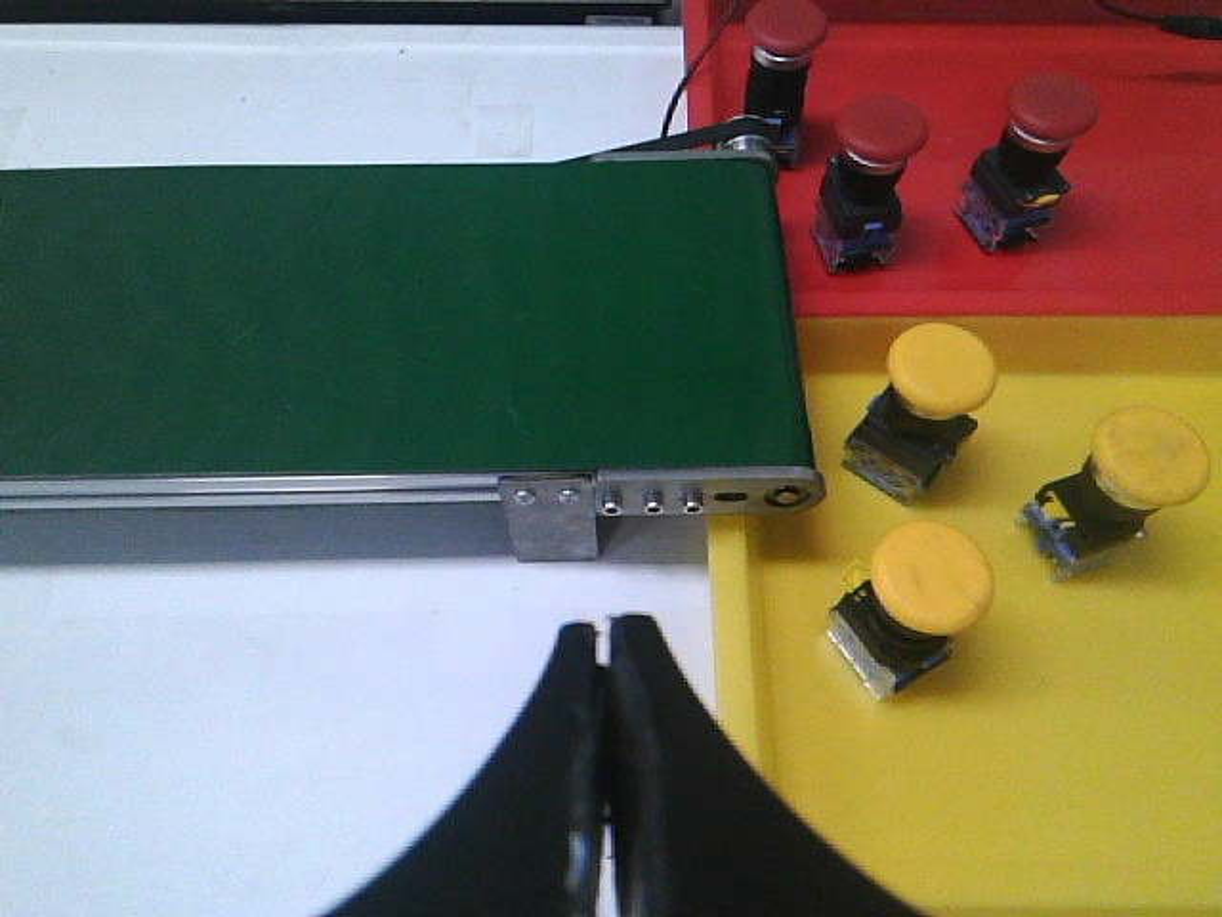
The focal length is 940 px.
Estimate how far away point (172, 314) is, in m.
0.361
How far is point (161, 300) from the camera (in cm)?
36.4
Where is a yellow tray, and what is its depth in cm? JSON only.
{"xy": [1041, 778], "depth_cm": 33.7}
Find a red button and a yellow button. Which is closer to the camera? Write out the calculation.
Red button: at (1054, 106), depth: about 40.1 cm
Yellow button: at (930, 574), depth: about 29.7 cm
Compare the depths: 29.7 < 40.1
Closer: yellow button
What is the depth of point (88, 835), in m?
0.334
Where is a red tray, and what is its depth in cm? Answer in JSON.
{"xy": [1131, 247], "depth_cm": 46.0}
